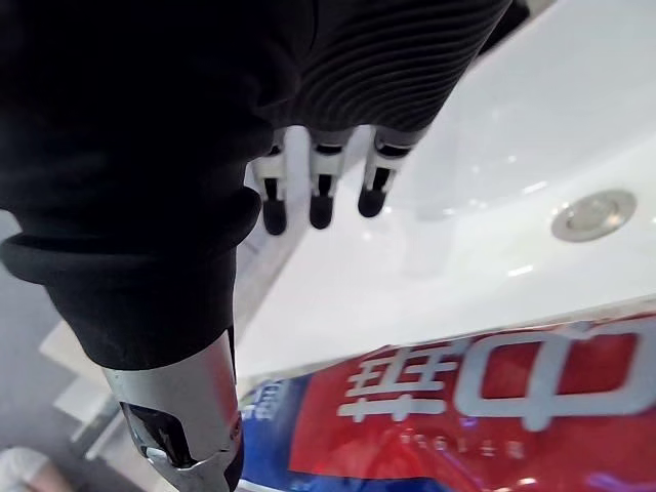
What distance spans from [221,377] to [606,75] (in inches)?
13.63

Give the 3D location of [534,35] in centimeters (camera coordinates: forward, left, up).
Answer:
(25.2, -17.5, 18.1)

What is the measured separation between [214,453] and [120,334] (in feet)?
0.157

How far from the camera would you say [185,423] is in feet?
0.265

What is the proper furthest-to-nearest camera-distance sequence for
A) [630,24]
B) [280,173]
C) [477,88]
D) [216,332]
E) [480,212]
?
[480,212], [477,88], [630,24], [280,173], [216,332]

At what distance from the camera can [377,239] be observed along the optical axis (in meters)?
0.417

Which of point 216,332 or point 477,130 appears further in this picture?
point 477,130

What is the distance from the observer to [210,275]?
65mm

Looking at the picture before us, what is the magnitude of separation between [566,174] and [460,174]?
0.090 metres

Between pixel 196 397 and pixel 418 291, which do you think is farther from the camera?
pixel 418 291

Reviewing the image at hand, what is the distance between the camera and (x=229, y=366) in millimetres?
84

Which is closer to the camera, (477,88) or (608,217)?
(608,217)

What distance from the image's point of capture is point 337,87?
8.0 centimetres

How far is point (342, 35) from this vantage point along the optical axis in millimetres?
66

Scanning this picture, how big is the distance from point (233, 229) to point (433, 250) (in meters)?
0.336

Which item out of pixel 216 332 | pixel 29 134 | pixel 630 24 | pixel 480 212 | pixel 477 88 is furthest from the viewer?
pixel 480 212

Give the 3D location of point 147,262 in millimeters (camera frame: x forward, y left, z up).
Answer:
(56, 31, -1)

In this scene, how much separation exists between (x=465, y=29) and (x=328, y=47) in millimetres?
30

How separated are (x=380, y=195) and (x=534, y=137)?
222 millimetres

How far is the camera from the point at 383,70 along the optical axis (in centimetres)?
7.6

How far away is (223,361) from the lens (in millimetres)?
80

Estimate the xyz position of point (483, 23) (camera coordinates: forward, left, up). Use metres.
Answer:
(0.068, -0.036, 0.051)

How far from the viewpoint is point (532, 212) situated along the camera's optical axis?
29.9 centimetres
